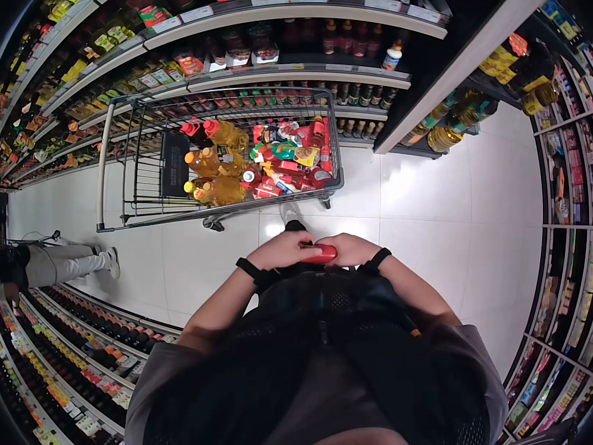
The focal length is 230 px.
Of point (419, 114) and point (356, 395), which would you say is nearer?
point (356, 395)

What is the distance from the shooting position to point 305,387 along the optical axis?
0.587 ft

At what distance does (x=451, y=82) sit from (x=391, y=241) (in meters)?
1.097

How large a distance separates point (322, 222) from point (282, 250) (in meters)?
1.024

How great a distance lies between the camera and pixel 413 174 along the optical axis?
1.453 meters

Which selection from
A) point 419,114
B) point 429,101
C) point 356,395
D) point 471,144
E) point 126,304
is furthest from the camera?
point 126,304

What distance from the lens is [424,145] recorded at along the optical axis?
129.9 cm

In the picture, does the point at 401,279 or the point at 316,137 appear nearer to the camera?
the point at 401,279

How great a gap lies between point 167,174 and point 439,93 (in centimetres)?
107.9

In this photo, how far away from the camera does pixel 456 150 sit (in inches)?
56.11

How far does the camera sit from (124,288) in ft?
6.072

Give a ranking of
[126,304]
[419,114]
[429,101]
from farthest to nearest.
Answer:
[126,304] > [419,114] > [429,101]

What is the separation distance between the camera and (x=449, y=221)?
1.421 m

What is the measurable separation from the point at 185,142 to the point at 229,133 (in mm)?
218

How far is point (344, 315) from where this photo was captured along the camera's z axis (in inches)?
11.88

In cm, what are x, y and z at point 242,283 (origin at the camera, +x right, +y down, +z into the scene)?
(-10.5, 11.7, 42.2)

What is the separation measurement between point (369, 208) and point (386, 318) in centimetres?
124.4

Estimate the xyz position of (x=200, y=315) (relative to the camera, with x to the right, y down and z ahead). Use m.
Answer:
(-0.186, 0.179, 0.386)

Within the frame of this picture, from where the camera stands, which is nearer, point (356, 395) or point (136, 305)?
point (356, 395)

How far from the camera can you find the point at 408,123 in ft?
3.029

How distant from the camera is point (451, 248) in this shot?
1402mm

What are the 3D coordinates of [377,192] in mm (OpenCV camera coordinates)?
(548, -202, 1467)

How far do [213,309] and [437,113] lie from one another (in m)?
1.054
